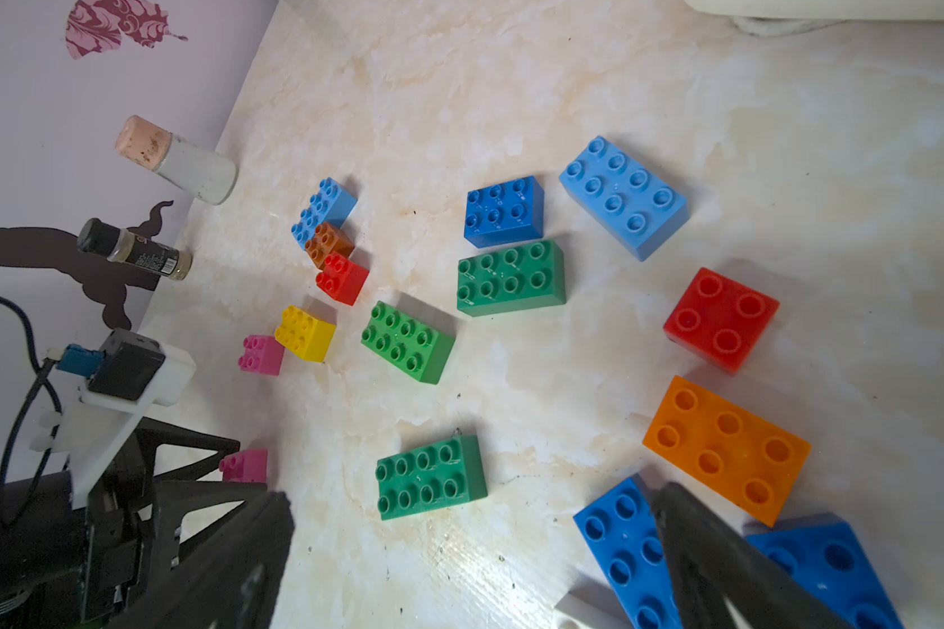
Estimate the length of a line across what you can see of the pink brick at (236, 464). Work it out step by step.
Physical size ≈ 4.0 cm
Opposite edges: (218, 464), (266, 466)
Apparent size = √((266 − 218)² + (466 − 464)²) = 48 px
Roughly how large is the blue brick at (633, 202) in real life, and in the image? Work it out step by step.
Physical size ≈ 7.1 cm
Opposite edges: (581, 153), (669, 236)
Apparent size = √((669 − 581)² + (236 − 153)²) = 121 px
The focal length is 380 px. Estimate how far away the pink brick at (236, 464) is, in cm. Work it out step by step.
Distance = focal length × physical size ÷ apparent size = 380 × 4.0 ÷ 48 = 31.7 cm
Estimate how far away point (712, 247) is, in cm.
19.3
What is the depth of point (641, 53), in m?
0.253
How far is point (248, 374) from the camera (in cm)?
38.7
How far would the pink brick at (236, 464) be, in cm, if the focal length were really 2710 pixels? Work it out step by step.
Distance = focal length × physical size ÷ apparent size = 2710 × 4.0 ÷ 48 = 225.8 cm
